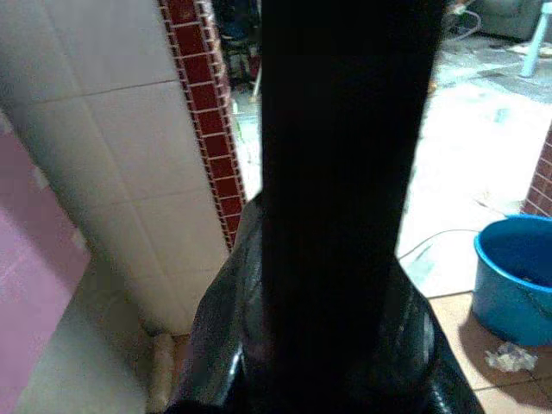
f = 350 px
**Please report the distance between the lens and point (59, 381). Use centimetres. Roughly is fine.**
Estimated at 56 cm.

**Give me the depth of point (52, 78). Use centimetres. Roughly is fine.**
64 cm, roughly.

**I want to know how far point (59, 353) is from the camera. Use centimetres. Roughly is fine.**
Close to 57 cm.

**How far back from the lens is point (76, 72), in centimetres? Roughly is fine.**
64 cm or so.

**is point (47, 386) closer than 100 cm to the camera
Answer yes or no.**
Yes.

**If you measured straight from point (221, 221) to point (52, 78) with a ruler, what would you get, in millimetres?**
Estimated: 428 mm.

